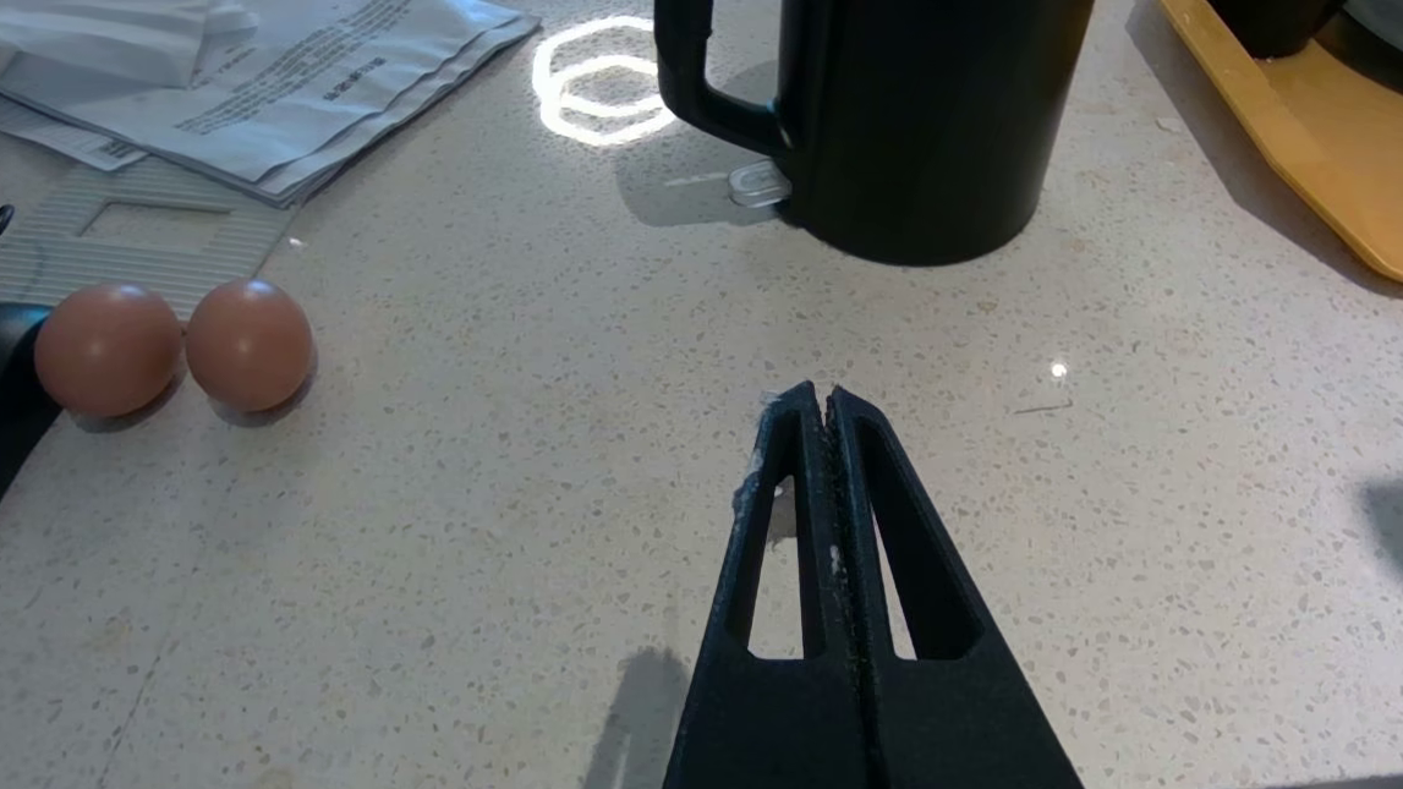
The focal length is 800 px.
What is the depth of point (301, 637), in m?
0.28
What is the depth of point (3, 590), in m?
0.29
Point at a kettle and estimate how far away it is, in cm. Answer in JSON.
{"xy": [902, 130], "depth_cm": 33.2}
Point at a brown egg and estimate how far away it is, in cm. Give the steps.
Position in the image: (108, 344)
Opposite edges: (108, 284), (108, 417)
Apparent size = 417 − 284 = 133 px
Physical size ≈ 5.5 cm
Distance = focal length × physical size ÷ apparent size = 800 × 5.5 ÷ 133 = 33.1 cm
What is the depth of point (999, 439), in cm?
32.7
